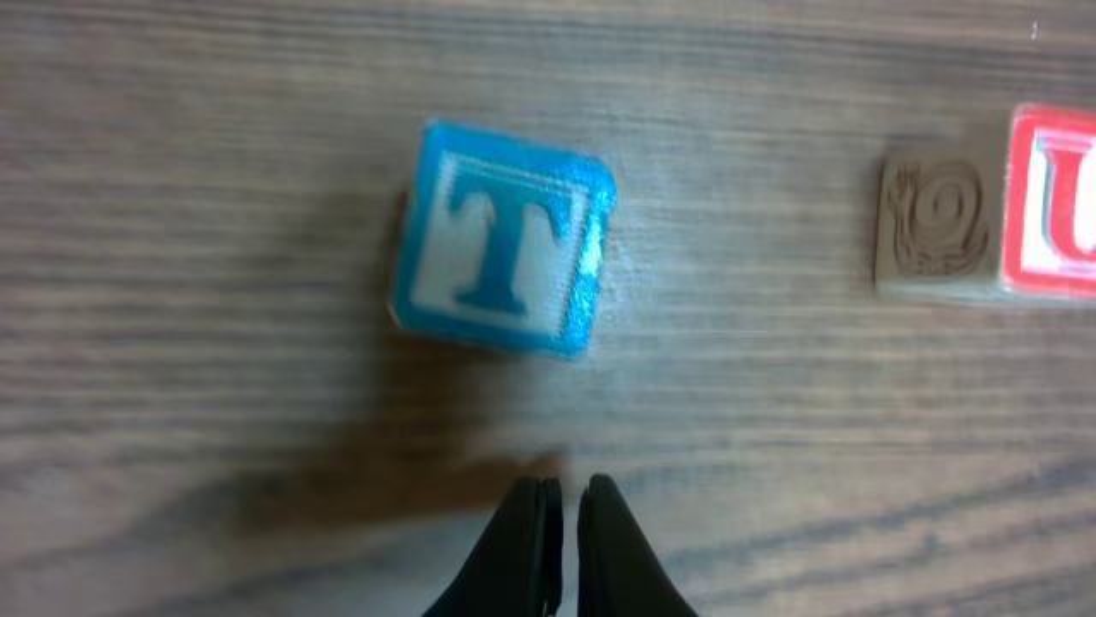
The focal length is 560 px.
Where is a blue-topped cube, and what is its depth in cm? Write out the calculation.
Pixel: (511, 197)
Edge pixels: (485, 343), (523, 141)
Size in the image = √((523 − 485)² + (343 − 141)²) = 206 px
True size ≈ 3.1 cm
Distance from the camera = focal length × true size ÷ size in the image = 560 × 3.1 ÷ 206 = 8.4 cm
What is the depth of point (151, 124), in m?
0.104
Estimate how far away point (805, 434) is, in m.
0.119
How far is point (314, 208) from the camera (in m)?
0.107
